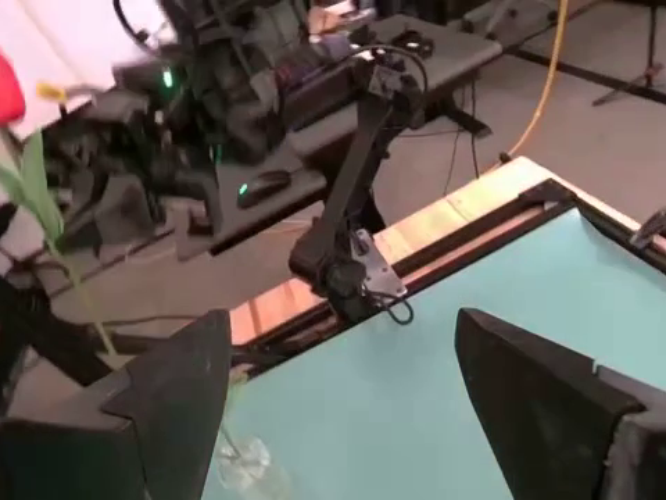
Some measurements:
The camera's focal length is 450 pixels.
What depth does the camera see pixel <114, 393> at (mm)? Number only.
63

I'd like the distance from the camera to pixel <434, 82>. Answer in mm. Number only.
909

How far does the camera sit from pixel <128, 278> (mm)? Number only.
2794

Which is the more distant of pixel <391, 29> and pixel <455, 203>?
pixel <391, 29>

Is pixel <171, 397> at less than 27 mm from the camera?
no

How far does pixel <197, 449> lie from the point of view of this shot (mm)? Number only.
79

